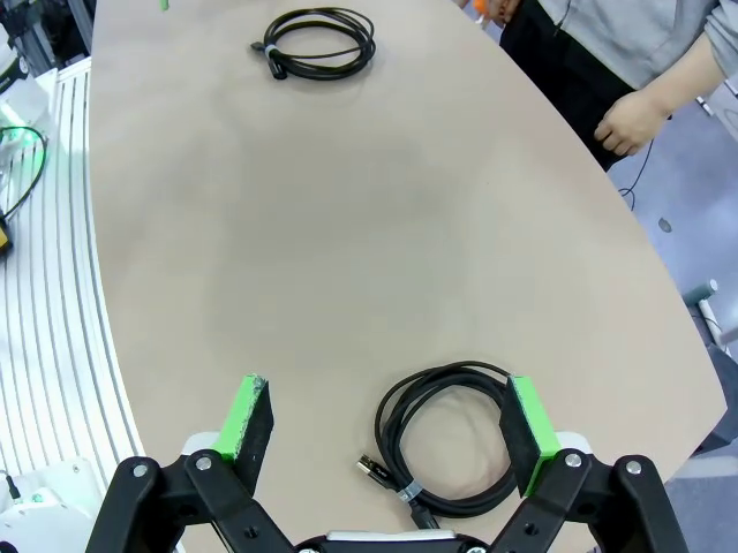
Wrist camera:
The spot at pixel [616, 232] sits 43.7 centimetres from the camera.
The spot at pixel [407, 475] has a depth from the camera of 30.9 centimetres.
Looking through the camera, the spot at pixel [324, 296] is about 37.4 centimetres away.
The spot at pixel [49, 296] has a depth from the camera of 48.5 centimetres.
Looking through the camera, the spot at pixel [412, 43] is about 52.8 centimetres away.
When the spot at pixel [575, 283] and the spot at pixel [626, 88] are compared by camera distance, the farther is the spot at pixel [626, 88].
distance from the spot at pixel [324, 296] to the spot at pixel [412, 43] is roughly 40.5 centimetres
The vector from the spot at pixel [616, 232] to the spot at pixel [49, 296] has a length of 78.2 centimetres.
